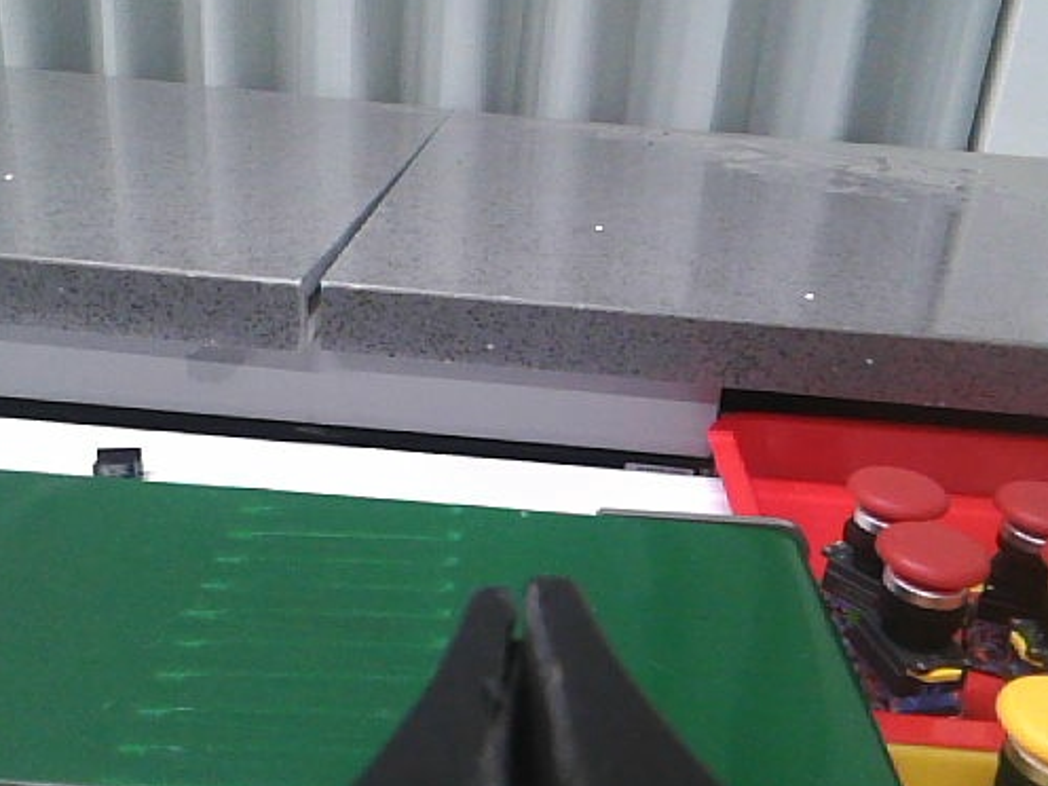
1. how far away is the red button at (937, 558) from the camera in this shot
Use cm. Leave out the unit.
36.1
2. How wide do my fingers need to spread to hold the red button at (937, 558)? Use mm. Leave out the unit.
35
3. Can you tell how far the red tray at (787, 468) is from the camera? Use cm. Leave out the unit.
56.4
